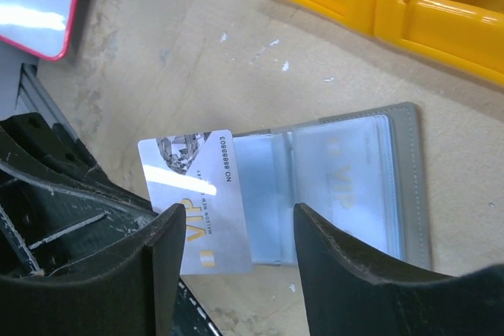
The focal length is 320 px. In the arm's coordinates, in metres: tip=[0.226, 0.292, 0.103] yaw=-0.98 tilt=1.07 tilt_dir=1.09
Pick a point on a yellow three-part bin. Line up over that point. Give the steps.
Yellow three-part bin: at (482, 31)
Going straight down, the gripper lands at: (320, 197)
Offset right in the image: about 0.088 m
Offset up in the image: about 0.071 m
Image right, in the arm's axes = (cos(yaw), sin(yaw)) = (cos(-0.98), sin(-0.98)) = (0.557, -0.830)
Image up, in the arm's axes = (-sin(yaw), cos(yaw)) = (0.830, 0.557)
Move = offset right * image right + offset up * image up = 0.088 * (0.557, -0.830) + 0.071 * (0.830, 0.557) = (0.108, -0.033) m
Target = tip + move = (0.226, 0.292) + (0.108, -0.033) = (0.334, 0.259) m
Length of the move = sqrt(0.108^2 + (-0.033)^2) = 0.113 m
Lined up to begin with (within 0.02 m)? 0.113 >= 0.02, so no
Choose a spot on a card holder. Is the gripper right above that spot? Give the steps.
Card holder: at (337, 163)
Going straight down, the gripper lands at: (320, 197)
Offset right in the image: about 0.012 m
Offset up in the image: about 0.022 m
Image right, in the arm's axes = (cos(yaw), sin(yaw)) = (cos(-0.98), sin(-0.98)) = (0.557, -0.830)
Image up, in the arm's axes = (-sin(yaw), cos(yaw)) = (0.830, 0.557)
Move = offset right * image right + offset up * image up = 0.012 * (0.557, -0.830) + 0.022 * (0.830, 0.557) = (0.025, 0.002) m
Target = tip + move = (0.226, 0.292) + (0.025, 0.002) = (0.251, 0.294) m
Length of the move = sqrt(0.025^2 + 0.002^2) = 0.025 m
Lined up (within 0.02 m)? 0.025 >= 0.02, so no
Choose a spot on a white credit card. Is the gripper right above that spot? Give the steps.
White credit card: at (189, 161)
Going straight down, the gripper lands at: (320, 197)
Offset right in the image: about -0.038 m
Offset up in the image: about 0.022 m
Image right, in the arm's axes = (cos(yaw), sin(yaw)) = (cos(-0.98), sin(-0.98)) = (0.557, -0.830)
Image up, in the arm's axes = (-sin(yaw), cos(yaw)) = (0.830, 0.557)
Move = offset right * image right + offset up * image up = -0.038 * (0.557, -0.830) + 0.022 * (0.830, 0.557) = (-0.003, 0.044) m
Target = tip + move = (0.226, 0.292) + (-0.003, 0.044) = (0.223, 0.336) m
Length of the move = sqrt((-0.003)^2 + 0.044^2) = 0.044 m
Lined up (within 0.02 m)? 0.044 >= 0.02, so no
